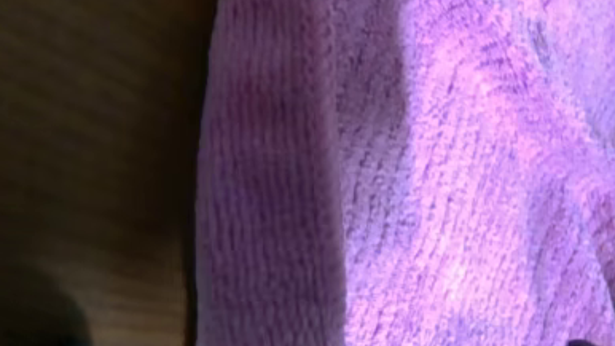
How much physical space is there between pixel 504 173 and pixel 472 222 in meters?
0.026

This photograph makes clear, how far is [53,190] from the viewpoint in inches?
3.59

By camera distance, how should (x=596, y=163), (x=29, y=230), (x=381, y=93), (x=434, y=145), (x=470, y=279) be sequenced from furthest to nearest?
(x=596, y=163) → (x=470, y=279) → (x=434, y=145) → (x=381, y=93) → (x=29, y=230)

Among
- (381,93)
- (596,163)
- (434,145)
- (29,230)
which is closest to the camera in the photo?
(29,230)

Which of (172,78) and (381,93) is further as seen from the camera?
(381,93)

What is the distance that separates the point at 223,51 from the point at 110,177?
0.032 meters

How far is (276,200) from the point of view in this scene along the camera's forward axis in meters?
0.094

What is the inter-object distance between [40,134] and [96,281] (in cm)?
3.0

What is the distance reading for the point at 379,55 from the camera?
0.136 m

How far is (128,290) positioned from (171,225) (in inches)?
0.61

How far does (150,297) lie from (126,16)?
0.056 m

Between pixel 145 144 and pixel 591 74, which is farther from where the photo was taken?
pixel 591 74

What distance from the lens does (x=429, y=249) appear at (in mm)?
170

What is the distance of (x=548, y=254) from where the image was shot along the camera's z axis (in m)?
0.234

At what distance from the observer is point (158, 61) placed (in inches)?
3.93

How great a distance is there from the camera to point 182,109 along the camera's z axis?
0.105m

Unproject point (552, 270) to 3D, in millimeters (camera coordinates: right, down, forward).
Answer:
(114, 45, 236)

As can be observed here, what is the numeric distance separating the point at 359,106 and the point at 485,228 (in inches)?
3.49

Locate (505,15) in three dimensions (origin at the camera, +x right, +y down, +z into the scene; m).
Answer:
(0.060, -0.048, 0.155)

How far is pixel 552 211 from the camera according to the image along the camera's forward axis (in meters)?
0.230

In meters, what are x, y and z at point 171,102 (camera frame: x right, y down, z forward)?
(-0.027, -0.014, 0.103)

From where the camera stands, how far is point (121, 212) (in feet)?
0.330

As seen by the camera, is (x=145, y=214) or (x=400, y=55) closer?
(x=145, y=214)
